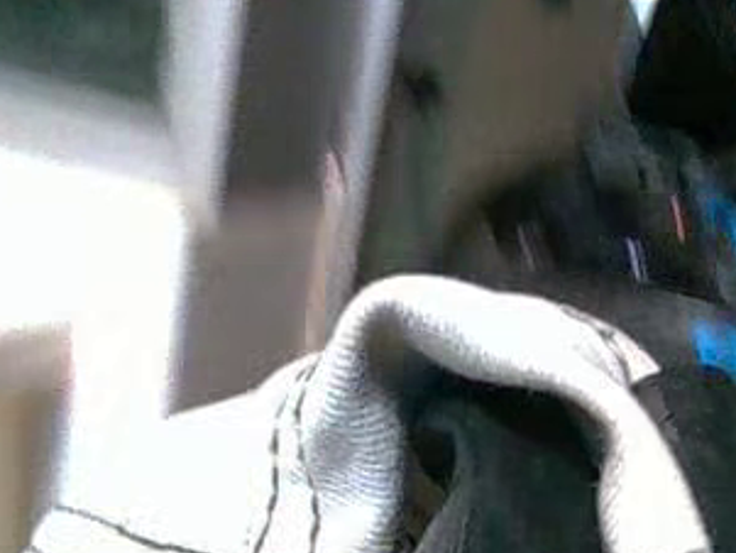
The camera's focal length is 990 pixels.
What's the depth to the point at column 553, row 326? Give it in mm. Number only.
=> 78
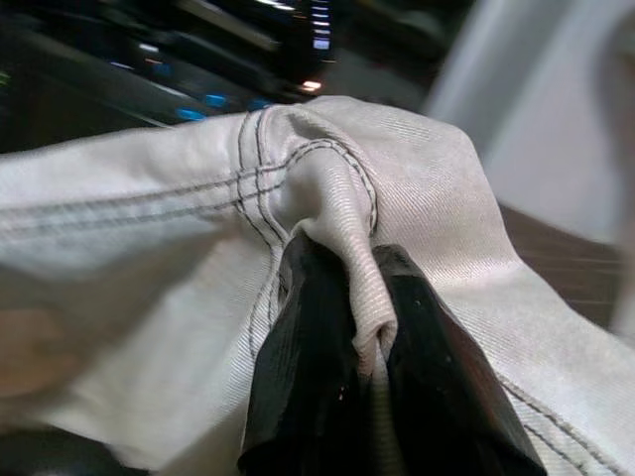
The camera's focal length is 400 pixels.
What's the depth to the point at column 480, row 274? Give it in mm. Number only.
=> 113
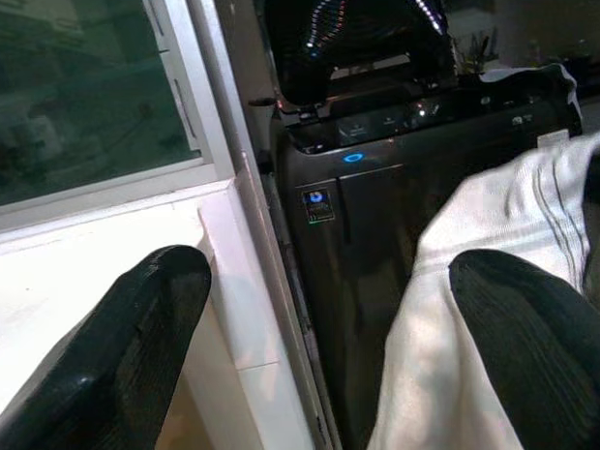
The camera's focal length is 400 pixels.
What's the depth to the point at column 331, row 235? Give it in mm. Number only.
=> 615
